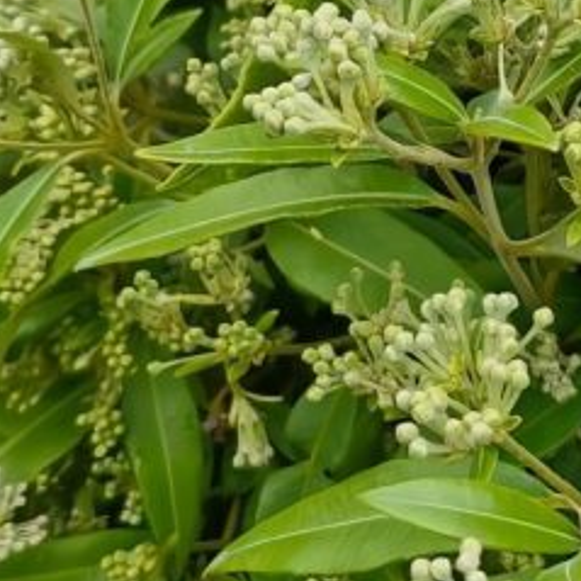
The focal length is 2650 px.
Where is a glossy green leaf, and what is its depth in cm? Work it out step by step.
Location: (399, 523)
Edge pixels: (224, 550), (555, 506)
Size in the image = √((555 - 224)² + (550 - 506)²) = 334 px
True size ≈ 8.5 cm
Distance from the camera = focal length · true size / size in the image = 2650 · 8.5 / 334 = 67.4 cm
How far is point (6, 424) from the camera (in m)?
0.867
